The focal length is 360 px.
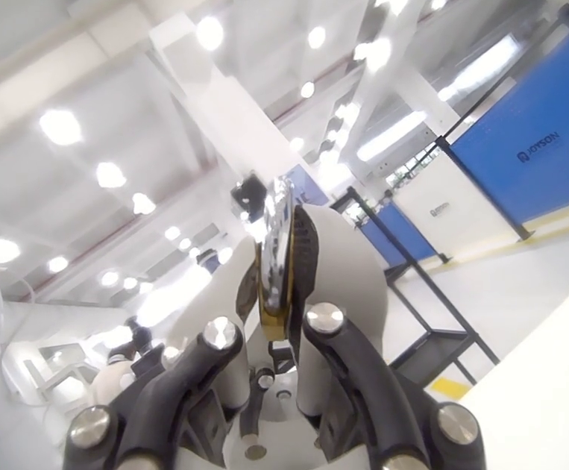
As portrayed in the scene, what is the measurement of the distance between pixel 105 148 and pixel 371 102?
4.168 meters

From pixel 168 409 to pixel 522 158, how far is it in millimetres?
2889

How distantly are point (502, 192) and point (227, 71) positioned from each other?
11.935 feet

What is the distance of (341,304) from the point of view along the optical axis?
0.099 m

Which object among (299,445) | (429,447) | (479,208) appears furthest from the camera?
(479,208)

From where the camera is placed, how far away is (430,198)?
3341mm

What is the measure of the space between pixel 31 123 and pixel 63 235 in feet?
6.611

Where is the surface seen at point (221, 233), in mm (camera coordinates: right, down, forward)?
(-1037, -50, 6036)

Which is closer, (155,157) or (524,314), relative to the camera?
(524,314)

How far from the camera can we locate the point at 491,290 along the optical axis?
2.446m

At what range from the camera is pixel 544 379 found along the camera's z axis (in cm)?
47.9

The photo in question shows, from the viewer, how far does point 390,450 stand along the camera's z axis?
2.48 inches

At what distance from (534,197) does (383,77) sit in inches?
158.00

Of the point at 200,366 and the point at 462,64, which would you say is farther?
the point at 462,64

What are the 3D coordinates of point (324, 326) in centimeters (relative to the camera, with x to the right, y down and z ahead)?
(0.9, 2.1, 8.4)

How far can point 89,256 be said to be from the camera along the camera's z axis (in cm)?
565.9

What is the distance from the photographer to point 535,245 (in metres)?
2.466

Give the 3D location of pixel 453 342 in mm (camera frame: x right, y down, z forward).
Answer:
(576, 363, 1197)

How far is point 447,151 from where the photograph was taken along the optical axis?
9.454 ft

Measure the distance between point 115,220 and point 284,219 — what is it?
246.47 inches

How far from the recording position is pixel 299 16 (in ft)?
15.425

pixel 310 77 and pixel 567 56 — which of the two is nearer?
pixel 567 56

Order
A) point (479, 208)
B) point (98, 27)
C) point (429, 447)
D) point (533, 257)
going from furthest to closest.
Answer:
point (98, 27)
point (479, 208)
point (533, 257)
point (429, 447)
